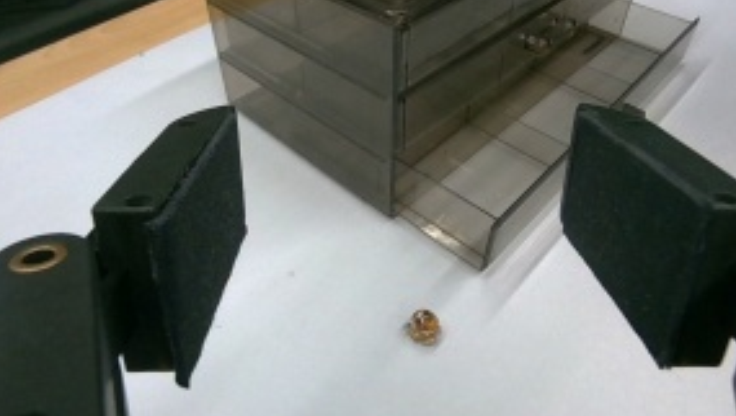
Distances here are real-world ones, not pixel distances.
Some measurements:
Straight-line distance, the spot at (499, 29) to the spot at (484, 301): 12.3 centimetres.
Taking depth into account, the spot at (417, 303) and the spot at (644, 176) are 16.1 centimetres apart.
From the spot at (47, 52) to the spot at (321, 130) it is 27.2 centimetres.
